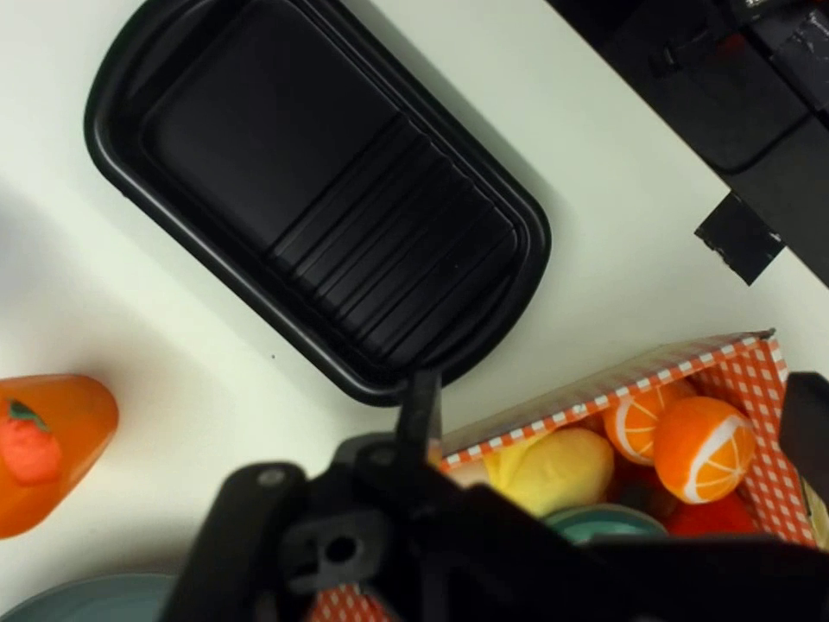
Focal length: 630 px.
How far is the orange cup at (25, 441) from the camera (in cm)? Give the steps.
Actual size ≈ 7.8 cm
Edge pixels: (25, 377), (25, 532)
Size in pixels = 532 − 377 = 155 px
Distance = focal length × actual size ÷ size in pixels = 630 × 7.8 ÷ 155 = 31.7 cm
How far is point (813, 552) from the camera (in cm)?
9.5
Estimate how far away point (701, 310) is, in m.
0.399
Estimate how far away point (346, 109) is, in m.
0.368
